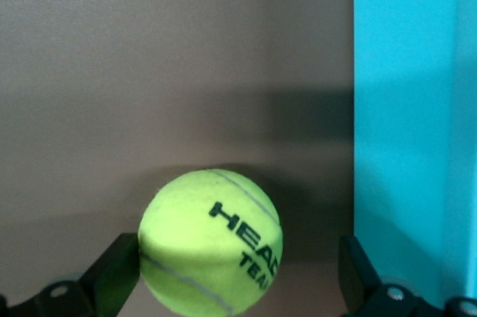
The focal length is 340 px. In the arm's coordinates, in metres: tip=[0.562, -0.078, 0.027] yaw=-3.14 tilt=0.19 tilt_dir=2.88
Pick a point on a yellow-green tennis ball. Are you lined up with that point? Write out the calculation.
Yellow-green tennis ball: at (211, 246)
Going straight down, the gripper lands at: (241, 243)
Gap right in the image ≈ -0.015 m
Gap up in the image ≈ 0.014 m
Image right, in the arm's axes = (cos(yaw), sin(yaw)) = (cos(-3.14), sin(-3.14)) = (-1.000, -0.002)
Image up, in the arm's axes = (-sin(yaw), cos(yaw)) = (0.002, -1.000)
Move = gap right · image right + gap up · image up = -0.015 · (-1.000, -0.002) + 0.014 · (0.002, -1.000) = (0.015, -0.014) m
Goal = tip + move = (0.562, -0.078) + (0.015, -0.014) = (0.577, -0.092) m
Length of the move = √(0.015² + (-0.014)²) = 0.021 m
Lined up (within 0.02 m)? 0.021 ≥ 0.02, so no
